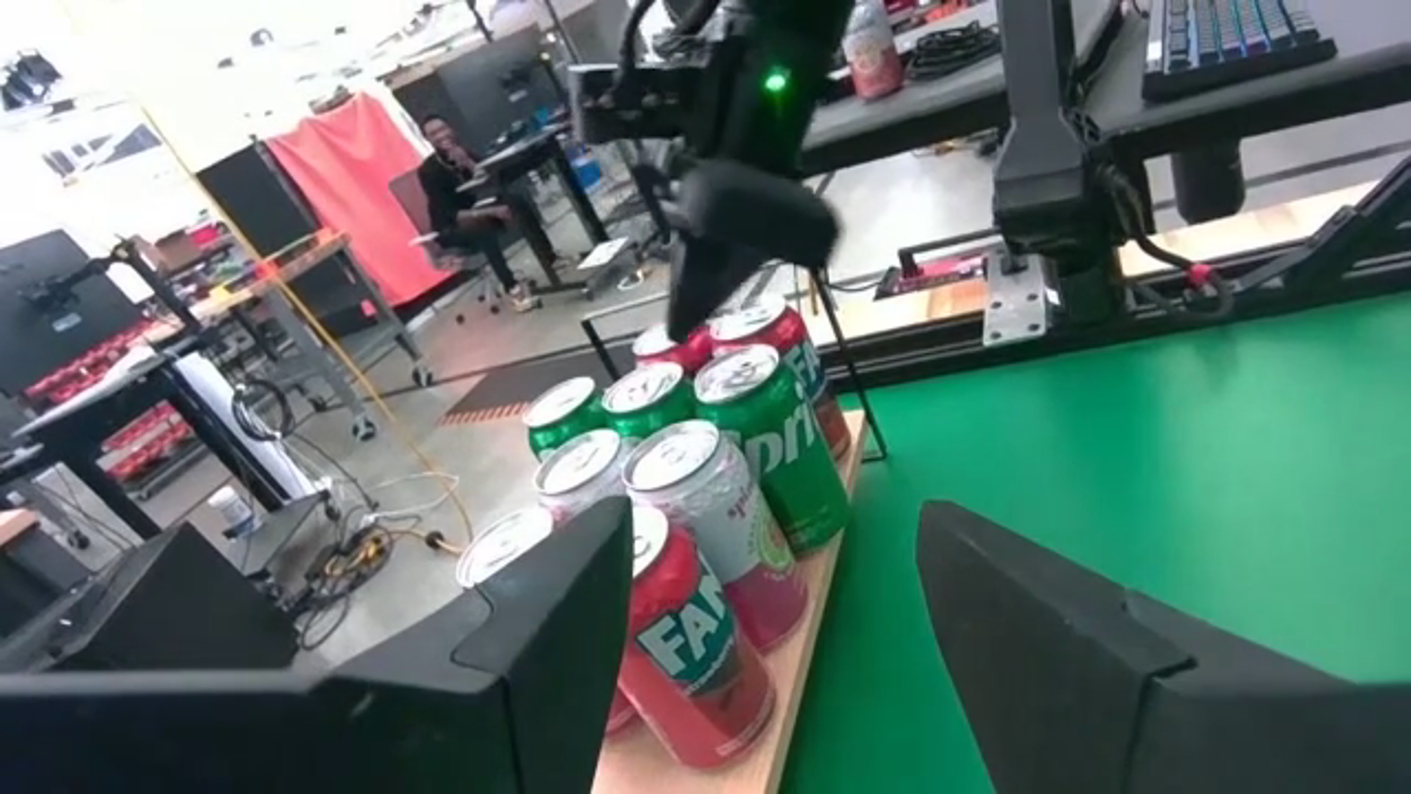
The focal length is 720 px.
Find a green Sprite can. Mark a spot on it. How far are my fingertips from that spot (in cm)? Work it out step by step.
Where the fingertips would meet: at (778, 528), depth ≈ 11.0 cm
Green Sprite can: at (565, 411), depth ≈ 46.7 cm
Ahead = object depth − fingertip depth = 46.7 − 11.0 = 35.7 cm
Right of the fingertips ≈ -10.6 cm
Down from the fingertips ≈ -1.4 cm
Total distance = √(ahead² + right² + down²) = √(35.7² + (-10.6)² + (-1.4)²) = 37.3 cm
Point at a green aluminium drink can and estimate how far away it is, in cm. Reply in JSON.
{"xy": [752, 400], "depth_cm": 39.2}
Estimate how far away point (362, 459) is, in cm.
363.4
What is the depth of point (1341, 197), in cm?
58.0
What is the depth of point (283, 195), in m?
4.582
